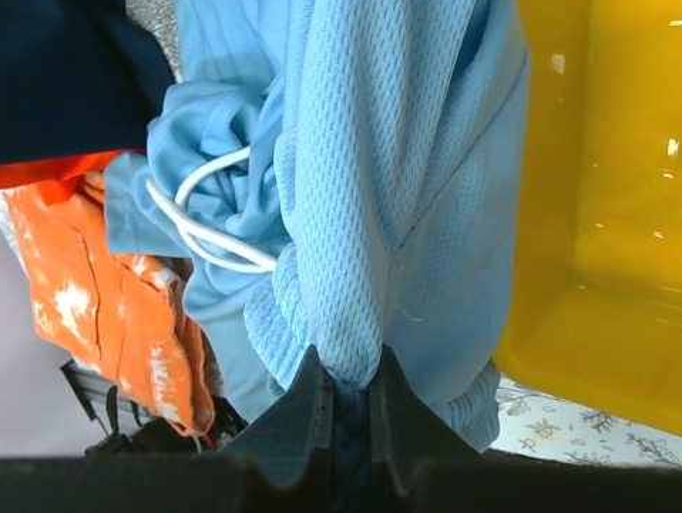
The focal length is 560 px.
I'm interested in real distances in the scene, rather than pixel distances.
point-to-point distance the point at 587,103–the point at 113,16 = 0.292 metres
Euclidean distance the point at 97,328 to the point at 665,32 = 0.520 metres
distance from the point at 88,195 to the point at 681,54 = 0.444 metres
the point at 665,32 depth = 0.188 metres
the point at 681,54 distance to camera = 0.188 metres
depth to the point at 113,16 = 0.360 metres
